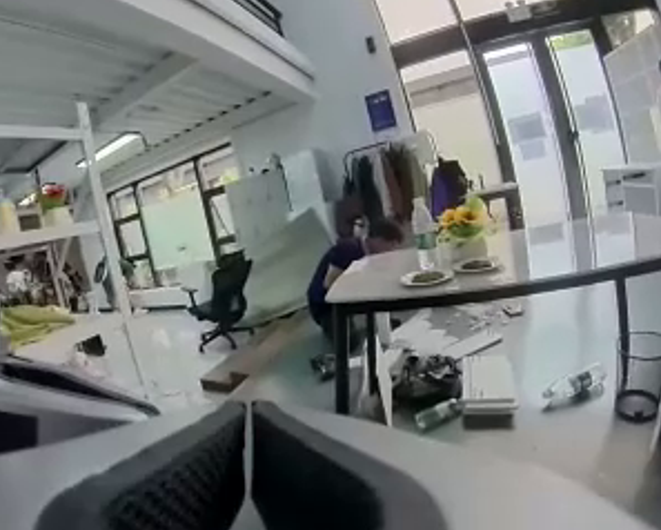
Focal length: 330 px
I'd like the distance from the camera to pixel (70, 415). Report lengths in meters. Around 0.091 meters.
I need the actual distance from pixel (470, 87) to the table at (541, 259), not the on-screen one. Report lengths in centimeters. Around 376.5 centimeters.
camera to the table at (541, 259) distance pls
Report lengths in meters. Around 0.952 meters.
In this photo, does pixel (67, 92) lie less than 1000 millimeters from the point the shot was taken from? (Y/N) N.
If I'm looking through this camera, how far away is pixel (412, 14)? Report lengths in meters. Around 3.730 meters.
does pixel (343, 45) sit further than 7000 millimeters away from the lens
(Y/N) N.
